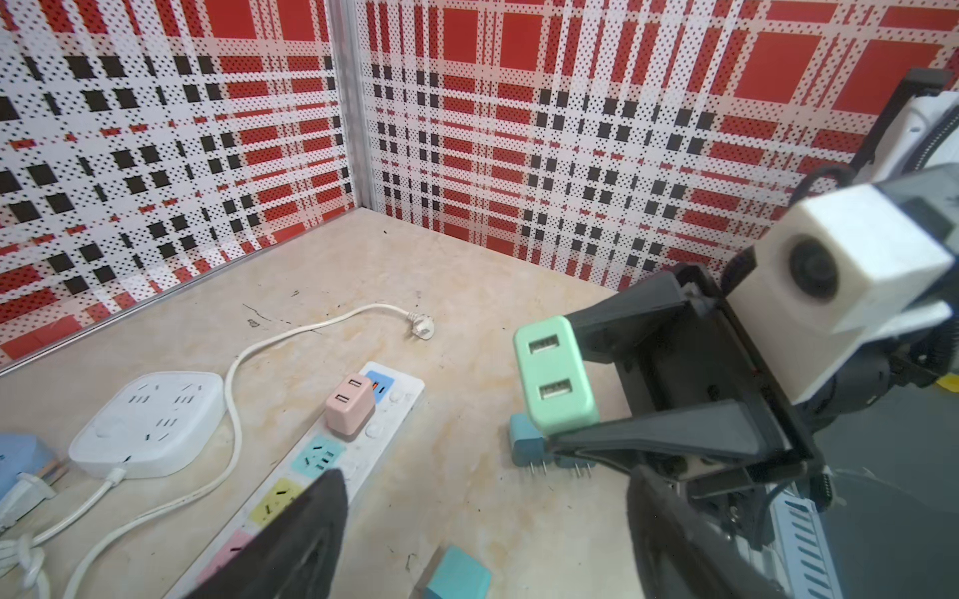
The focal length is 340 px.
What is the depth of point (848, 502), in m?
0.344
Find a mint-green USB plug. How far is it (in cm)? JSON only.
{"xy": [561, 404], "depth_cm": 12.8}
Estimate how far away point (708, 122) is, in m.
0.505
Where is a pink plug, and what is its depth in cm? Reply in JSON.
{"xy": [351, 404], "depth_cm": 30.3}
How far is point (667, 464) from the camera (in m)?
0.158
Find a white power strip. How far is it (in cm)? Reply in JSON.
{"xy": [148, 433], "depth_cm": 31.4}
